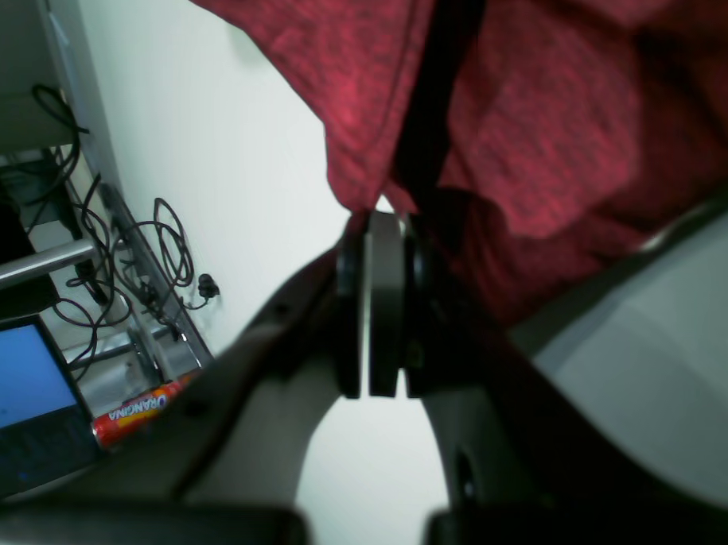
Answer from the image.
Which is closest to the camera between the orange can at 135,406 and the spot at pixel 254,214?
The spot at pixel 254,214 is closer.

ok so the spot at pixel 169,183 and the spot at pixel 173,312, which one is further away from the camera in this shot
The spot at pixel 173,312, I'd say.

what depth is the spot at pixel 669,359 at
94 mm.

